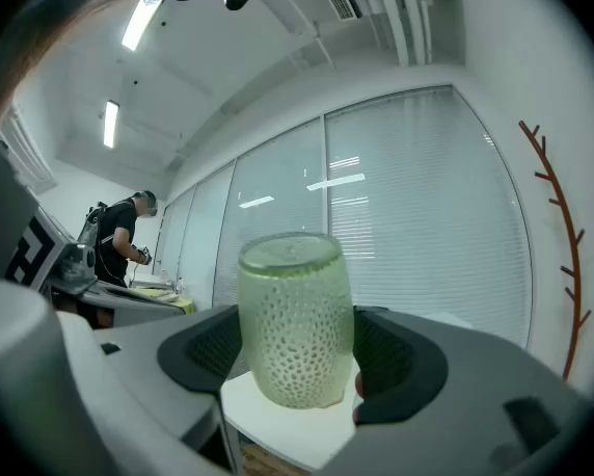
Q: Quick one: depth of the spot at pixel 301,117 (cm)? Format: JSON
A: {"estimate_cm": 119.9}
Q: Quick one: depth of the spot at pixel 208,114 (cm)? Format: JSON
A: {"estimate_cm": 193.7}
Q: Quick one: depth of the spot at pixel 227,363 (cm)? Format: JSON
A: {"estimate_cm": 6.7}
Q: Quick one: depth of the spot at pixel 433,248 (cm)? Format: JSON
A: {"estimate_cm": 59.1}
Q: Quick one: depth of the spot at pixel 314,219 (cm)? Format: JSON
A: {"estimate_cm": 94.3}
